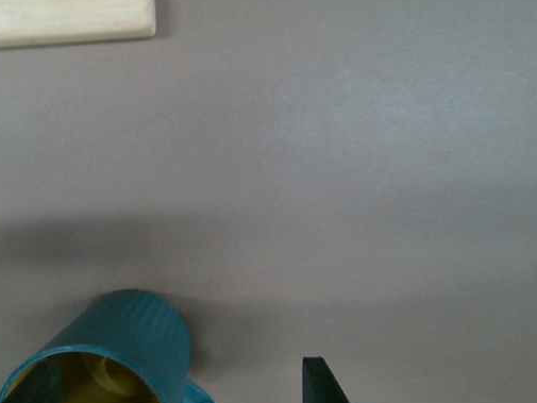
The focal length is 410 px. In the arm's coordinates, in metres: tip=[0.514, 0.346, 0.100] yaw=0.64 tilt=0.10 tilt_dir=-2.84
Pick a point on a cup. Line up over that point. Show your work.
Cup: at (132, 342)
Spot straight below the gripper: (204, 296)
Offset right in the image ≈ -0.026 m
Offset up in the image ≈ 0.000 m
Image right, in the arm's axes = (cos(yaw), sin(yaw)) = (cos(0.64), sin(0.64)) = (0.802, 0.597)
Image up, in the arm's axes = (-sin(yaw), cos(yaw)) = (-0.597, 0.802)
Move = offset right × image right + offset up × image up = -0.026 × (0.802, 0.597) + 0.000 × (-0.597, 0.802) = (-0.021, -0.016) m
New position = tip + move = (0.514, 0.346) + (-0.021, -0.016) = (0.493, 0.330) m
Length of the move = √((-0.021)² + (-0.016)²) = 0.026 m
Lined up before the move (within 0.02 m)? 0.026 ≥ 0.02, so no
